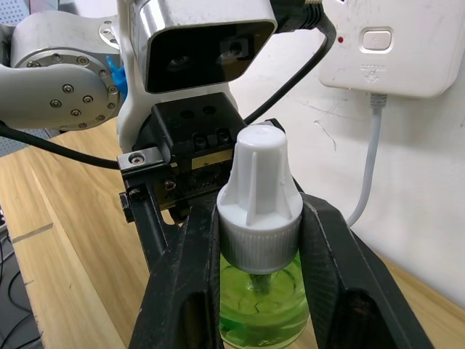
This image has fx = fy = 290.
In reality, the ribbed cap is 2.4 centimeters wide.
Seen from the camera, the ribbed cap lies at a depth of 7.6 centimeters.
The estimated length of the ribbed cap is 4.3 centimeters.
